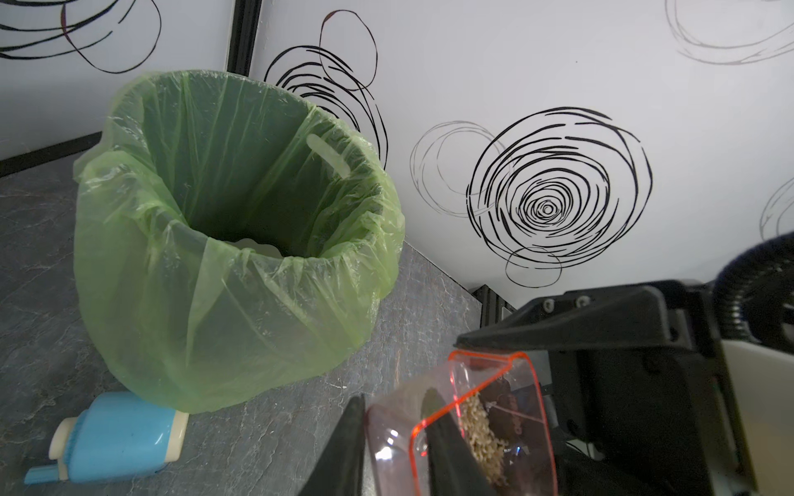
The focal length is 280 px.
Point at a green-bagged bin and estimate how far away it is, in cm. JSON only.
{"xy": [219, 160], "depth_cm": 28.8}
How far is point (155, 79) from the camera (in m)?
0.197
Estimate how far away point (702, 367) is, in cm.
10.8
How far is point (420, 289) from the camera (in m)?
0.590
